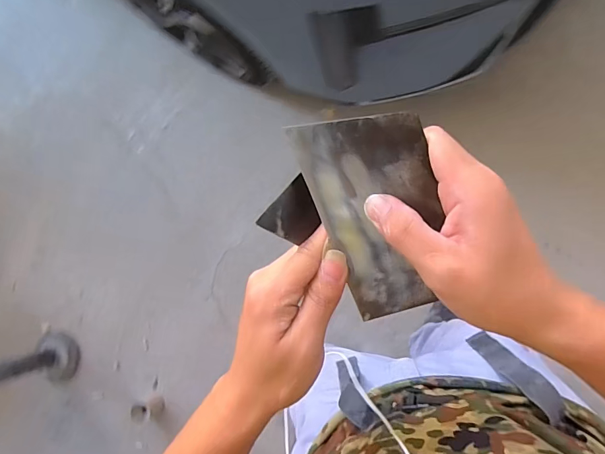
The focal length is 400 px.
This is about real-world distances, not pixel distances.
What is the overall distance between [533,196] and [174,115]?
4.241ft

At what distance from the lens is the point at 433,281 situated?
22.1 centimetres

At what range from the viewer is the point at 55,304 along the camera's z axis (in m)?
1.450

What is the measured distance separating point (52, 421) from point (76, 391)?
0.355ft

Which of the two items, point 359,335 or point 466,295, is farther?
point 359,335

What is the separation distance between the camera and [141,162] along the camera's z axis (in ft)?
4.930

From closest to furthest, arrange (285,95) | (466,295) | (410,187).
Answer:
(466,295) → (410,187) → (285,95)

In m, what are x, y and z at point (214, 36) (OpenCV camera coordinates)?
(-0.236, -0.513, 1.085)

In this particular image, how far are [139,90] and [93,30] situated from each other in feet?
0.973

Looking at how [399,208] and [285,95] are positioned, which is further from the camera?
[285,95]

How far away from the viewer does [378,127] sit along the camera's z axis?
0.753ft

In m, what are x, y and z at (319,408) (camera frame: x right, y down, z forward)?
(0.025, 0.260, 0.577)

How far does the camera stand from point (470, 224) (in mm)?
213

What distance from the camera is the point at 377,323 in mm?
1277

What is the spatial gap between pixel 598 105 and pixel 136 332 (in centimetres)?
168.1

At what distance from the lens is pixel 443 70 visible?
3.533ft

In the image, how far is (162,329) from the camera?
1450mm

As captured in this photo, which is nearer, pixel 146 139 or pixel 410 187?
pixel 410 187

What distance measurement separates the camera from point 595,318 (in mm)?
216

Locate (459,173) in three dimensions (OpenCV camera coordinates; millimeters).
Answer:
(84, -29, 216)

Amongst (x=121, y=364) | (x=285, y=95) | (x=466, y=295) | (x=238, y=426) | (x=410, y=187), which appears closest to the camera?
(x=466, y=295)

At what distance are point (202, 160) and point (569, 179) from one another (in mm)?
1265

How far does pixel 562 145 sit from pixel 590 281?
0.439 meters
